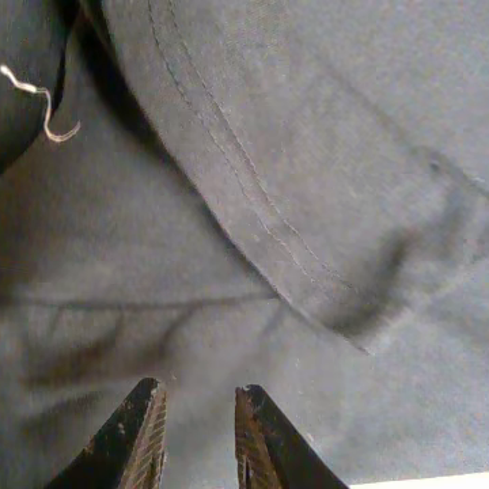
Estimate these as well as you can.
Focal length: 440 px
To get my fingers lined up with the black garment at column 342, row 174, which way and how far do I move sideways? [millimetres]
About 49 millimetres right, I think.
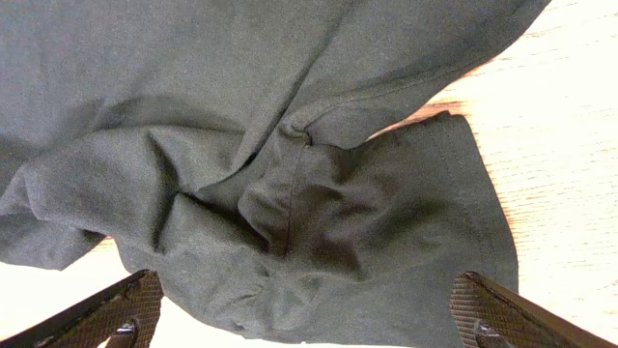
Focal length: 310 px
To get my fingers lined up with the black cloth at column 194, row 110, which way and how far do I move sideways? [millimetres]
About 72 millimetres left, I think.
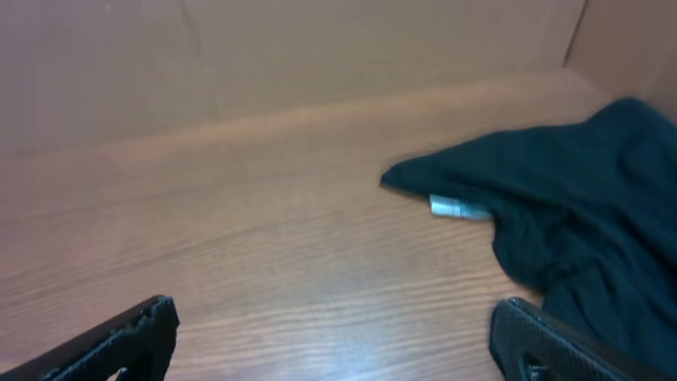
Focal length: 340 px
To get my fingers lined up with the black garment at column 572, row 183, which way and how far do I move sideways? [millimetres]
About 292 millimetres right, I think.
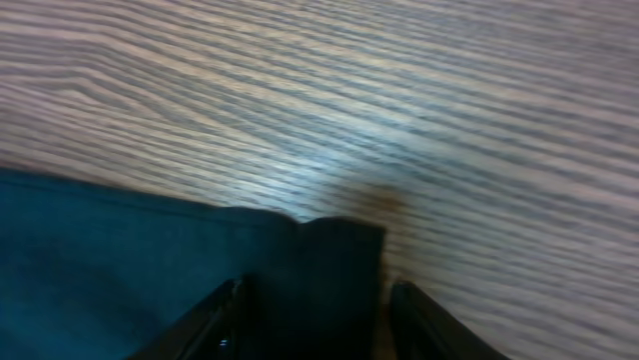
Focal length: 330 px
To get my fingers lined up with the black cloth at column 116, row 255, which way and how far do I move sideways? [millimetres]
About 68 millimetres left, I think.
